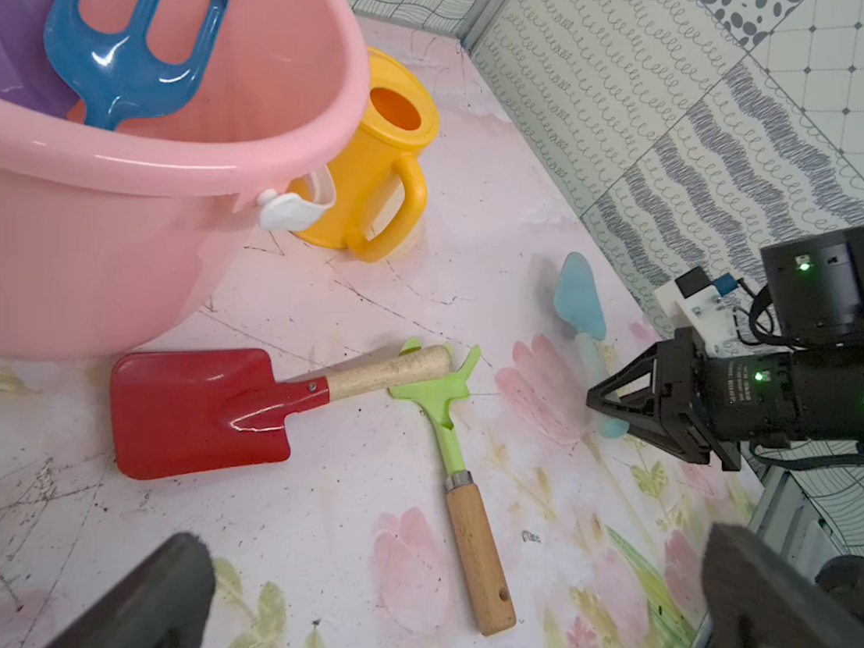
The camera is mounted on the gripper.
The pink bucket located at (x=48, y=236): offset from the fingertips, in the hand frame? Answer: Left by 14.2 cm, up by 1.3 cm and forward by 10.4 cm.
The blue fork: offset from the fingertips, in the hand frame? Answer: Left by 17.1 cm, up by 4.2 cm and forward by 21.9 cm.
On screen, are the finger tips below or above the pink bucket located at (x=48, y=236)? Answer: Below.
